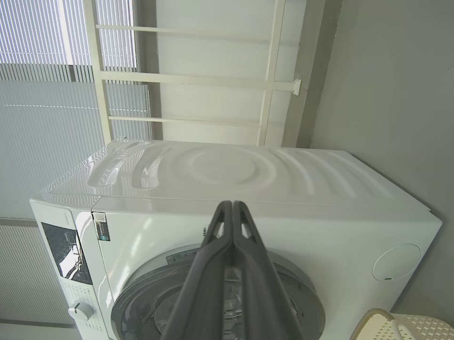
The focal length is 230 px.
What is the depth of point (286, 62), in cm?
112.0
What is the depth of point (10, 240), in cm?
150.9
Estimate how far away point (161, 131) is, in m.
1.216
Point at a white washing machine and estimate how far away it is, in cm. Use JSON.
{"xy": [123, 213], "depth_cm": 40.2}
